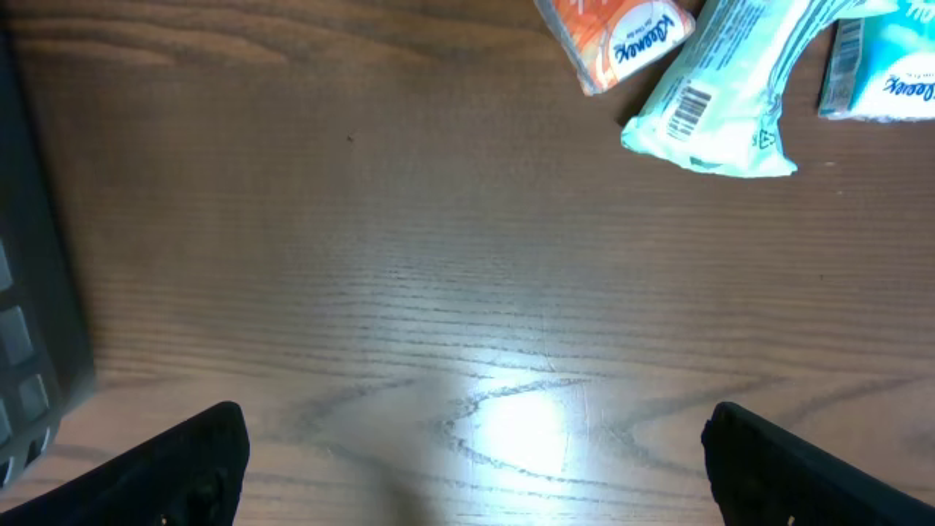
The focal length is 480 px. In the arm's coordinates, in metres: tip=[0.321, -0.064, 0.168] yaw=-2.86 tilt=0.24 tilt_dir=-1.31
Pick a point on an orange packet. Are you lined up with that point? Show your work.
Orange packet: pixel (615, 34)
Spot straight below the gripper: (467, 255)
Gap right in the image ≈ 0.064 m
Gap up in the image ≈ 0.109 m
Image right, in the arm's axes = (cos(yaw), sin(yaw)) = (cos(-2.86), sin(-2.86)) = (-0.961, -0.278)
Image up, in the arm's axes = (-sin(yaw), cos(yaw)) = (0.278, -0.961)
Move = gap right × image right + gap up × image up = 0.064 × (-0.961, -0.278) + 0.109 × (0.278, -0.961) = (-0.031, -0.123) m
Target = tip + move = (0.321, -0.064) + (-0.031, -0.123) = (0.290, -0.187) m
Distance to move = √((-0.031)² + (-0.123)²) = 0.127 m
Lined up (within 0.02 m)? 0.127 ≥ 0.02, so no
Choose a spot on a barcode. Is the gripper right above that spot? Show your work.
Barcode: pixel (693, 100)
Spot straight below the gripper: (467, 255)
Gap right in the image ≈ 0.102 m
Gap up in the image ≈ 0.082 m
Image right, in the arm's axes = (cos(yaw), sin(yaw)) = (cos(-2.86), sin(-2.86)) = (-0.961, -0.278)
Image up, in the arm's axes = (-sin(yaw), cos(yaw)) = (0.278, -0.961)
Move = gap right × image right + gap up × image up = 0.102 × (-0.961, -0.278) + 0.082 × (0.278, -0.961) = (-0.075, -0.107) m
Target = tip + move = (0.321, -0.064) + (-0.075, -0.107) = (0.246, -0.171) m
Distance to move = √((-0.075)² + (-0.107)²) = 0.131 m
Lined up (within 0.02 m)? 0.131 ≥ 0.02, so no
